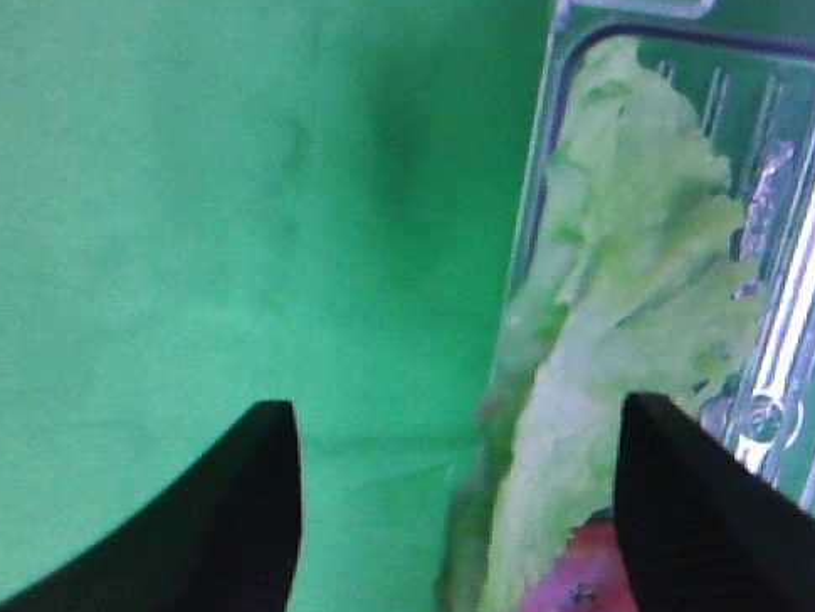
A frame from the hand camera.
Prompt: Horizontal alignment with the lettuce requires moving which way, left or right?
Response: Relative to my fingers, the lettuce is on my right.

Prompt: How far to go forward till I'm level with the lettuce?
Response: To be level with the lettuce, the gripper must still advance 5.0 cm.

